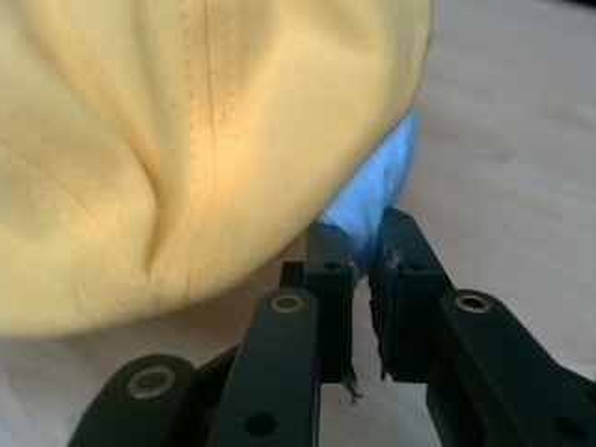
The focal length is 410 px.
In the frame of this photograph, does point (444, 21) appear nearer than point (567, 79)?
No

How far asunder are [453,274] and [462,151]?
92 millimetres

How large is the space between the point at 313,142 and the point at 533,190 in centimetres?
18.4

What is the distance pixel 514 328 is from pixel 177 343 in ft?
0.46

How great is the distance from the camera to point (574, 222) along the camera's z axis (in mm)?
212

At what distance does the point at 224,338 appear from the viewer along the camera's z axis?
6.72 inches

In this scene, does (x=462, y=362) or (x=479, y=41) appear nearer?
(x=462, y=362)

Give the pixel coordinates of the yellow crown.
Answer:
(153,140)

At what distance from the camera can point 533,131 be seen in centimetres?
26.0

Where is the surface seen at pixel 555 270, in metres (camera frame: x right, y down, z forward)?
(0.127, 0.023, 0.193)

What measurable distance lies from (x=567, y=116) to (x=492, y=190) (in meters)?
0.10

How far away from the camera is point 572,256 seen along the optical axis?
198 millimetres

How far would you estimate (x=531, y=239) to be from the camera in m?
0.20

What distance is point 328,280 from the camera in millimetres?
77

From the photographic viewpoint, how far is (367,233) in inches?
3.98

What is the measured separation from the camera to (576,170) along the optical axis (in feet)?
0.78

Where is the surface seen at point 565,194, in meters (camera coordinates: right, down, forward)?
(0.154, -0.017, 0.225)

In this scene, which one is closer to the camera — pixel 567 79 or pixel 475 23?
pixel 567 79

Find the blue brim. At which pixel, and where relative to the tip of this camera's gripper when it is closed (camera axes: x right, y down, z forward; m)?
(375, 189), offset (0.006, -0.015, -0.007)
